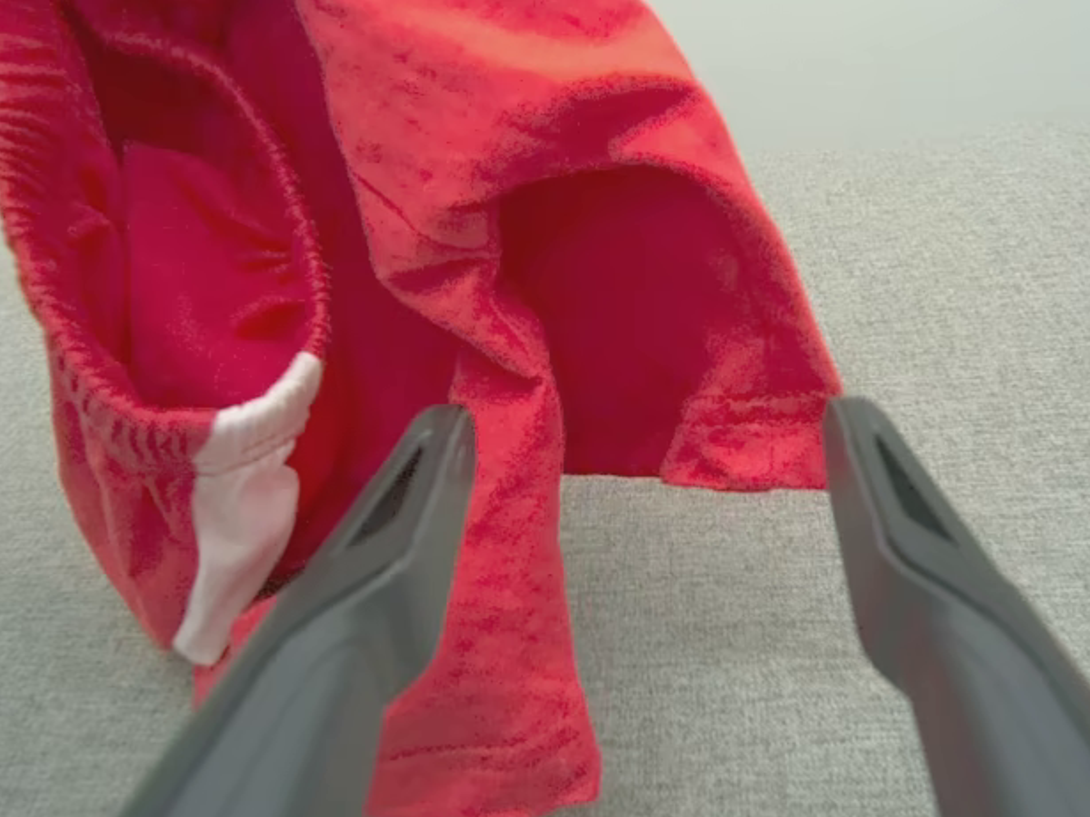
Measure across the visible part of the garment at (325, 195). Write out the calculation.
Physical size ≈ 11.4 cm
Opposite edges: (35, 318), (678, 47)
Size in pixels = sqrt((678 - 35)^2 + (318 - 47)^2) = 698 px
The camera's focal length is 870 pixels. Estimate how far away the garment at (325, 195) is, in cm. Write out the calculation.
Distance from the camera = focal length * physical size / size in pixels = 870 * 11.4 / 698 = 14.2 cm
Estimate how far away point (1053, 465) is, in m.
0.23
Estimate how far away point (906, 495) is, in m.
0.09
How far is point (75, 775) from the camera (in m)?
0.20
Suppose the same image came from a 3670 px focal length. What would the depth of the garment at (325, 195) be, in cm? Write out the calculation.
Distance from the camera = focal length * physical size / size in pixels = 3670 * 11.4 / 698 = 59.9 cm
